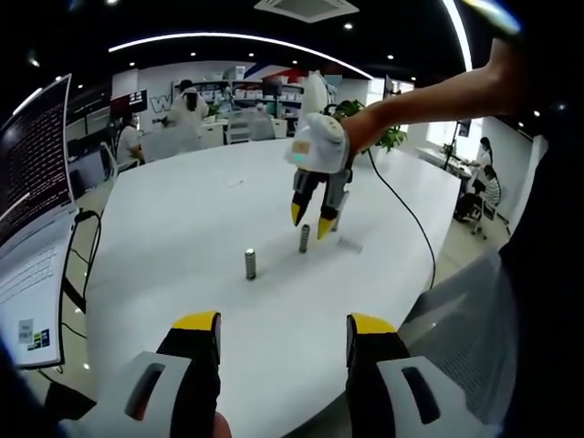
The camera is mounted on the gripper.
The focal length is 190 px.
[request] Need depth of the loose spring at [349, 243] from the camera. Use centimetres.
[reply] 39.6 centimetres or so.
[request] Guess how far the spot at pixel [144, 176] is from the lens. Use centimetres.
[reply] Depth: 67.3 centimetres.
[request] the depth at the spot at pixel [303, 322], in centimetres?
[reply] About 24.7 centimetres from the camera.
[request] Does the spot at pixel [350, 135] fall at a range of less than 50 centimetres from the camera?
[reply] yes
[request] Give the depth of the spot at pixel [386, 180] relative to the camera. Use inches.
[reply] 30.3 inches or so.
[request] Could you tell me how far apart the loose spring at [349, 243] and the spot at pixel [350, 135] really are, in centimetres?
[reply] 22.6 centimetres
